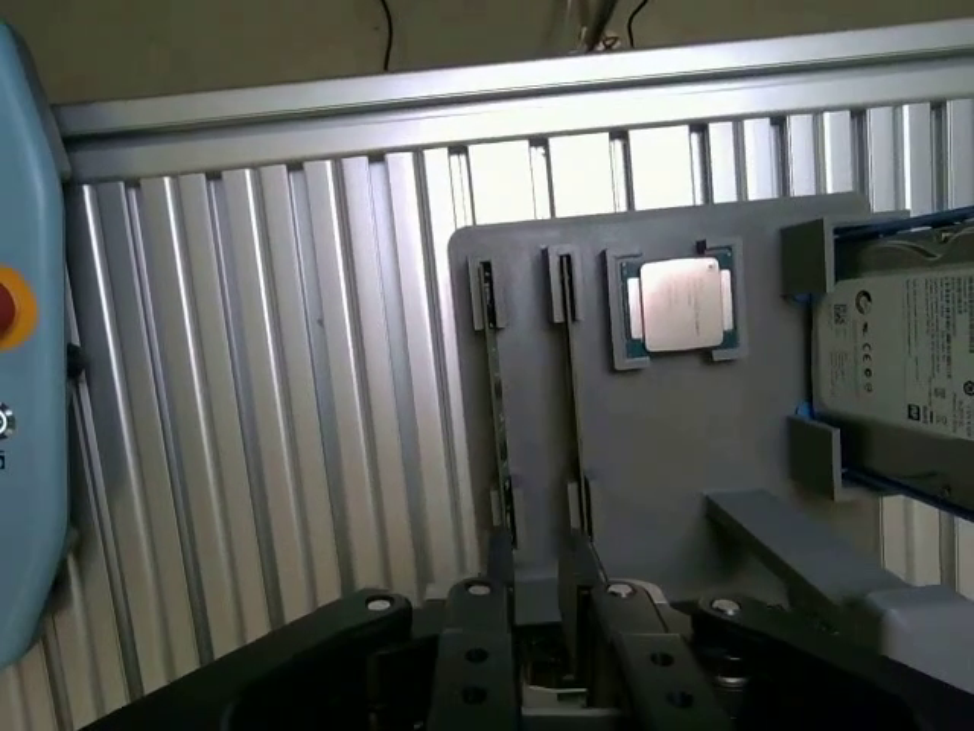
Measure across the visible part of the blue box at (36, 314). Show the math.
Actual span ~ 25.8 cm
Edge pixels: (36, 72), (36, 634)
Span in pixels = 634 - 72 = 562 px
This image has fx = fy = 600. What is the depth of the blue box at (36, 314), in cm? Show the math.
Depth = focal length * actual span / span in pixels = 600 * 25.8 / 562 = 27.5 cm
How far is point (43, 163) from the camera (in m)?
0.250
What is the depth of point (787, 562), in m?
0.222
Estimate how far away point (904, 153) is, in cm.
29.8
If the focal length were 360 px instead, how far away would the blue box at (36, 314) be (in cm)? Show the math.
Depth = focal length * actual span / span in pixels = 360 * 25.8 / 562 = 16.5 cm
